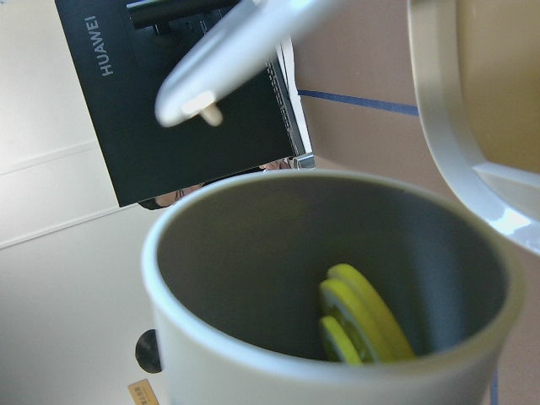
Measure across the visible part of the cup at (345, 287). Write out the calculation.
Actual size: about 10.6 cm
Edges: (146, 287), (523, 287)
Size in the image = 523 - 146 = 377 px
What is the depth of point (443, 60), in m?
0.149
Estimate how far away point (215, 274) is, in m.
0.126
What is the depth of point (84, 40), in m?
0.654
